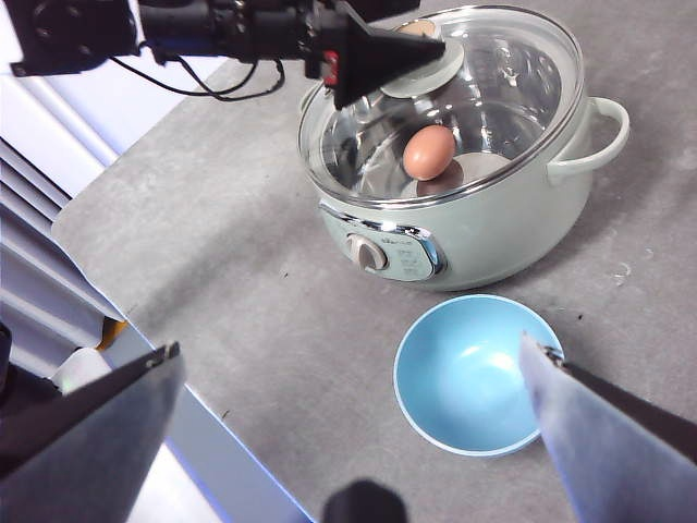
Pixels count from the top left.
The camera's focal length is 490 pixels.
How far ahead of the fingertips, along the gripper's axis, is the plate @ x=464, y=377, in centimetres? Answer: 21.6 centimetres
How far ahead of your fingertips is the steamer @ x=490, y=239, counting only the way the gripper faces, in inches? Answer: 9.3 inches
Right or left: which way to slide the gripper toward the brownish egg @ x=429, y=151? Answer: right
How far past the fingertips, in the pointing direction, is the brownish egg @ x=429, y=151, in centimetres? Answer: 34.1 centimetres
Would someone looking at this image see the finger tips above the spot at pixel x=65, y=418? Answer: yes
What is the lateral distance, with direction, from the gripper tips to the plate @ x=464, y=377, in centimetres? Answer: right: 8.6 centimetres
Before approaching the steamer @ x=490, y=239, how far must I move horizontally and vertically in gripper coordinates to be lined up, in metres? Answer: right: 0.101 metres / down: 0.047 metres
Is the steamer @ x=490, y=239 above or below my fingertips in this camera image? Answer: above
